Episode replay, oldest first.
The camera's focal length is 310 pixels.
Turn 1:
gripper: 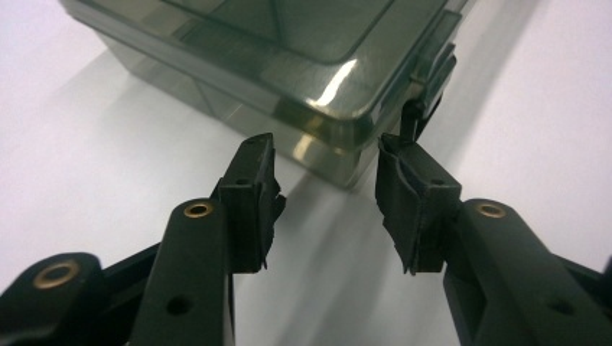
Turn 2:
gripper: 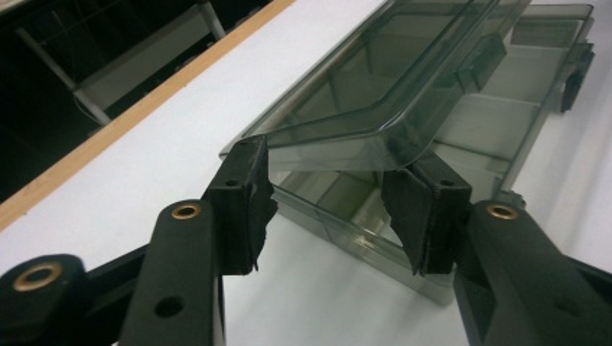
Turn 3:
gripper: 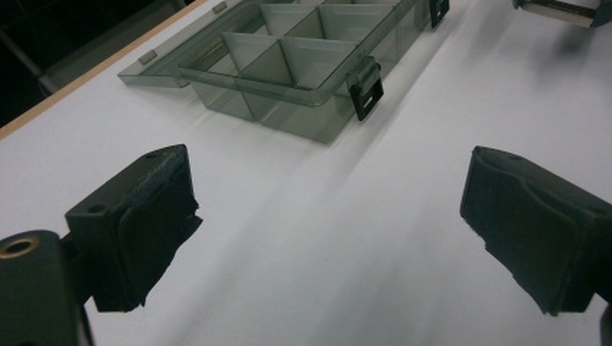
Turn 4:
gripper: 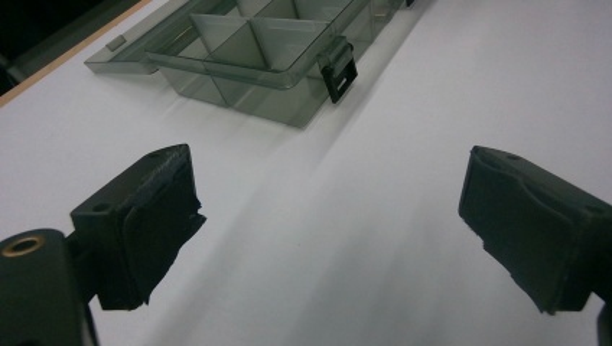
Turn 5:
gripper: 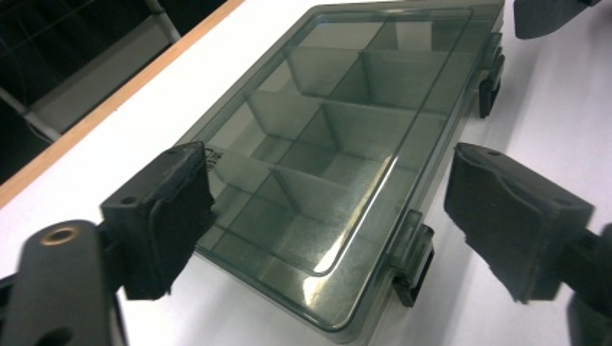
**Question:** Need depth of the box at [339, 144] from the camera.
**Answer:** 189 mm.

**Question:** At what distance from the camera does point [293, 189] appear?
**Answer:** About 155 mm from the camera.

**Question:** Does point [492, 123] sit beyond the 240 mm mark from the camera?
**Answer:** no

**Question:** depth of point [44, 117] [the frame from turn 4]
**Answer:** Looks like 287 mm.

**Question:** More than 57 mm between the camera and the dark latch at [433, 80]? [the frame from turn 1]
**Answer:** yes

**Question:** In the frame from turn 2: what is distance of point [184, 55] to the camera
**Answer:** It's roughly 1711 mm from the lens.

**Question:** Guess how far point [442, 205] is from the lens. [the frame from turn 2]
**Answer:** Looks like 75 mm.

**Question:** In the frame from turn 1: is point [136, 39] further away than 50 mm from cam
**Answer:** yes

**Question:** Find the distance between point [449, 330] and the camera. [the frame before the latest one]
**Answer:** 109 mm.

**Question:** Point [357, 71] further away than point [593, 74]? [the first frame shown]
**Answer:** no

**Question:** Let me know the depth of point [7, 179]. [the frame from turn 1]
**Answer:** Looks like 130 mm.

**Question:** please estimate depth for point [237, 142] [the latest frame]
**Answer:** 210 mm, roughly.

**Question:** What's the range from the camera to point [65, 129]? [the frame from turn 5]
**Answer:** The depth is 1397 mm.

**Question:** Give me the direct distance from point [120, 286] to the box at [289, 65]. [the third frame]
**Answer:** Somewhere around 194 mm.

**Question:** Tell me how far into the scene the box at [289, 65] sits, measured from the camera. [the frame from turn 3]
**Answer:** About 229 mm from the camera.

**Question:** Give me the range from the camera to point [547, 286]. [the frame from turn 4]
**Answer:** The depth is 65 mm.

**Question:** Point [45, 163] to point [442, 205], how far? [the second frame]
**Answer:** Close to 1574 mm.

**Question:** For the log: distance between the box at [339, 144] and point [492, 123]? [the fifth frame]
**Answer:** That's roughly 89 mm.

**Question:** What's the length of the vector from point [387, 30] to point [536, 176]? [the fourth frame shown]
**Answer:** Estimated: 198 mm.

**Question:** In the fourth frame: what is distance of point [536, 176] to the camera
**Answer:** Around 71 mm.

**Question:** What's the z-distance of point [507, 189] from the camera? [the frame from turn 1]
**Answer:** Its depth is about 109 mm.

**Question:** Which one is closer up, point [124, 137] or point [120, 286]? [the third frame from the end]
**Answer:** Point [120, 286] is nearer.

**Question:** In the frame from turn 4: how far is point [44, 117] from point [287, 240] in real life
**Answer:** roughly 285 mm

